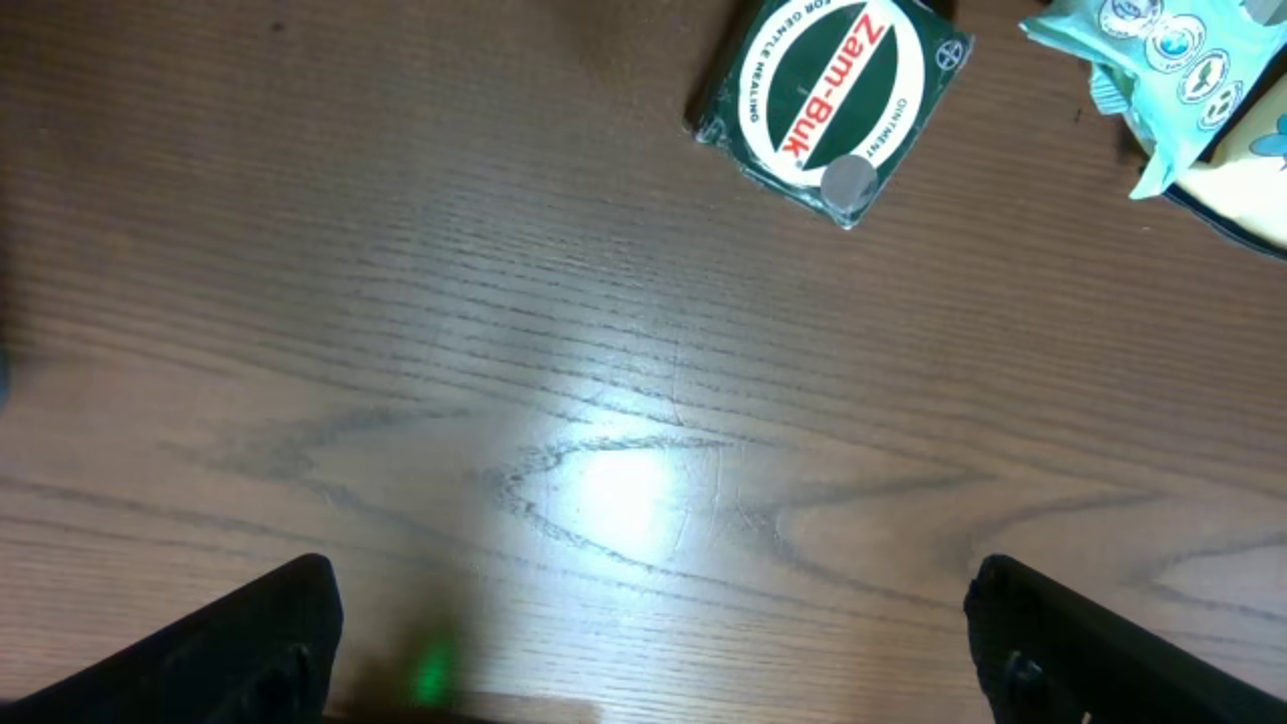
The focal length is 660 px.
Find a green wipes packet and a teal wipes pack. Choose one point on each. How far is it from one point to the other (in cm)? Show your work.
Green wipes packet: pixel (841, 67), depth ≈ 17.8 cm
Teal wipes pack: pixel (1181, 53), depth ≈ 17.3 cm
Gap across the image ≈ 9.0 cm
Depth gap = 17.8 - 17.3 = 0.5 cm
Total distance = √(gap across the image² + depth gap²) = √(9.0² + 0.5²) = 9.0 cm
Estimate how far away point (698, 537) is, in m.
0.29
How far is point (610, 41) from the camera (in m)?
0.20
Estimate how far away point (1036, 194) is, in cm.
23.0
